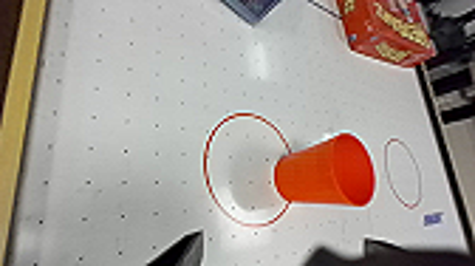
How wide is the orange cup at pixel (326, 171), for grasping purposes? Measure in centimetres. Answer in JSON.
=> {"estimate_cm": 5.7}
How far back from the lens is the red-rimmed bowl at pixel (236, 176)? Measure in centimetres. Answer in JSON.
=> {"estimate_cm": 26.7}
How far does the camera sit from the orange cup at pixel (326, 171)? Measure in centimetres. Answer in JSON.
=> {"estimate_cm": 23.1}
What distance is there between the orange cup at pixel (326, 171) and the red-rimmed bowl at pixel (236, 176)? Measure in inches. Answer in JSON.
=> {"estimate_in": 3.5}
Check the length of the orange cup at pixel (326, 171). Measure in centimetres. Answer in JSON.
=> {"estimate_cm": 10.0}
